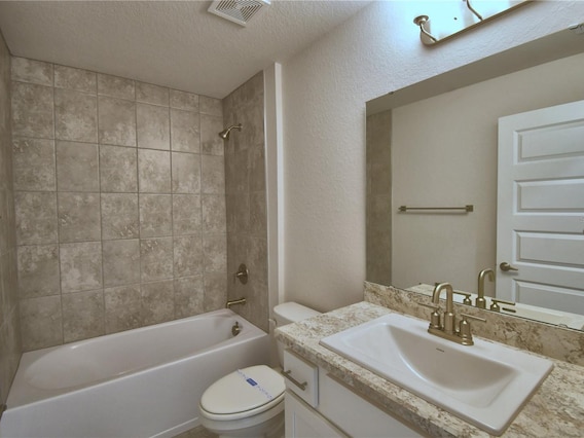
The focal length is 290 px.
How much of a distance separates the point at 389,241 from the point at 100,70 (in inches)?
88.8

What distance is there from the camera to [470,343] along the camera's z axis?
916 mm

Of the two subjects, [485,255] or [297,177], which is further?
[297,177]

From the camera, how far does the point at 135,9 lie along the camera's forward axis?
1395mm

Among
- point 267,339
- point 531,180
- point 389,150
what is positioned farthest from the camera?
point 267,339

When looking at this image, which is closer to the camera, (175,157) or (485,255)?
(485,255)

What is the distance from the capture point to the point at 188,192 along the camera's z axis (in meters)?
2.43

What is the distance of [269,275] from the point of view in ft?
6.91

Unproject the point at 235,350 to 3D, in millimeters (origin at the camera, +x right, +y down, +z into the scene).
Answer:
(-383, 894, 1944)

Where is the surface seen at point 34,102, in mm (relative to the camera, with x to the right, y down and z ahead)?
(-1680, -760, 1840)

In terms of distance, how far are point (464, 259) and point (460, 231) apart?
0.11m

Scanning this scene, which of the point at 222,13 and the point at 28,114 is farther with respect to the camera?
the point at 28,114

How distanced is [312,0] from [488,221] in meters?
1.26

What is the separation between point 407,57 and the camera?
1268mm

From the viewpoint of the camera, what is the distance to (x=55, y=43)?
65.5 inches

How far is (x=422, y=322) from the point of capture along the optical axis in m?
1.12

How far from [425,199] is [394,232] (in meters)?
0.21

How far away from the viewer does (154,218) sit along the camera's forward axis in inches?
89.3

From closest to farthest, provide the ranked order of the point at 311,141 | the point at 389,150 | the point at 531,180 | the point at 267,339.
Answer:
the point at 531,180
the point at 389,150
the point at 311,141
the point at 267,339

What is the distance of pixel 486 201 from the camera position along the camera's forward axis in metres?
1.04

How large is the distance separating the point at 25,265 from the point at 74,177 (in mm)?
647

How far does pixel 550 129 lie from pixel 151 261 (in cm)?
243

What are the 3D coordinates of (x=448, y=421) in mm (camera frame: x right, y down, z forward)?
(327, 422, 602)
